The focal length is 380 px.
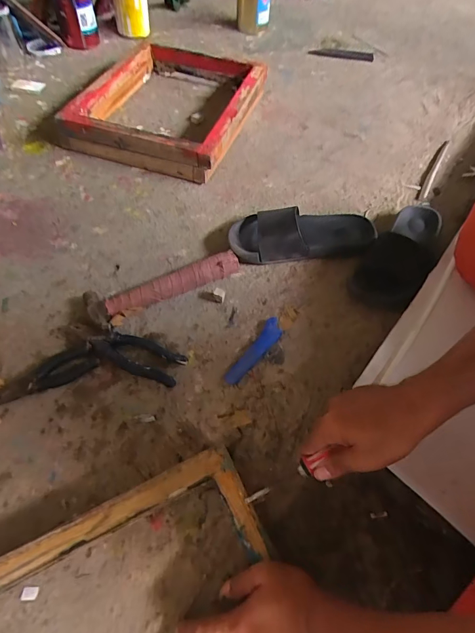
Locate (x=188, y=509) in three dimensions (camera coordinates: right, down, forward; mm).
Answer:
(-61, 240, 467)

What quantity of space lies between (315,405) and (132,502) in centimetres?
27.3

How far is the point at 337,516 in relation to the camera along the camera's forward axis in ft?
1.537

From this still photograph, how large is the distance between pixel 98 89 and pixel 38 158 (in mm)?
211

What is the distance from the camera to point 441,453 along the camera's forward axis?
0.447 meters

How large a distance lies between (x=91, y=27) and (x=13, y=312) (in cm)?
98.1

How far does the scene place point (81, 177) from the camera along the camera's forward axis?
76.9 centimetres

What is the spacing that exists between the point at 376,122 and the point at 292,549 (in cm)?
94.7

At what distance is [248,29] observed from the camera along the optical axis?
1143 millimetres

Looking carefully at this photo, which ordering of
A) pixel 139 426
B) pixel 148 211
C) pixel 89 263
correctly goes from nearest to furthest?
1. pixel 139 426
2. pixel 89 263
3. pixel 148 211

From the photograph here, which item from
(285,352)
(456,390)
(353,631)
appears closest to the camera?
(353,631)

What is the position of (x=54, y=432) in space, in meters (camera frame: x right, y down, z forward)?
(-0.244, 0.155, 0.502)

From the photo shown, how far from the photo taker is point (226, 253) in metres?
0.656

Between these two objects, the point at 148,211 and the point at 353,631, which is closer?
the point at 353,631

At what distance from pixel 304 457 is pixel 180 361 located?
226 mm

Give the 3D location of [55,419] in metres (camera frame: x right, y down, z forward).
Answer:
(-0.248, 0.140, 0.512)

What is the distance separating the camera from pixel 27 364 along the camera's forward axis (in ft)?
1.810

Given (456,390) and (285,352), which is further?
(285,352)

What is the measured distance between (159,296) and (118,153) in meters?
0.369

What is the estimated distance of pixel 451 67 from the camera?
106.5cm

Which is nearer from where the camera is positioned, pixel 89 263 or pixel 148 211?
pixel 89 263

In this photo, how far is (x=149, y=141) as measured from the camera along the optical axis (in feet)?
2.468

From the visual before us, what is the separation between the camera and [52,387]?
530 millimetres
